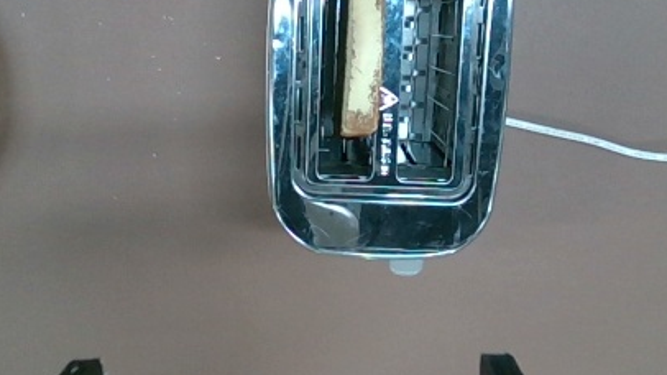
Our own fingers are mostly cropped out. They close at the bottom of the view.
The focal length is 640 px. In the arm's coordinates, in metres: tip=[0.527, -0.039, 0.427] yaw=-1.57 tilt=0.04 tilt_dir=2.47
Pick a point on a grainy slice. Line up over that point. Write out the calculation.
Grainy slice: pixel (367, 5)
Spot straight below the gripper: (326, 164)
Error right in the image: about 0.028 m
Error up in the image: about 0.104 m
Image right, in the arm's axes = (cos(yaw), sin(yaw)) = (cos(-1.57), sin(-1.57)) = (0.001, -1.000)
Image up, in the arm's axes = (-sin(yaw), cos(yaw)) = (1.000, 0.001)
Move = error right * image right + error up * image up = 0.028 * (0.001, -1.000) + 0.104 * (1.000, 0.001) = (0.104, -0.028) m
New position = tip + move = (0.527, -0.039) + (0.104, -0.028) = (0.631, -0.067) m
Distance to move = sqrt(0.104^2 + (-0.028)^2) = 0.108 m
Lined up to begin with (within 0.02 m)? 0.108 >= 0.02, so no
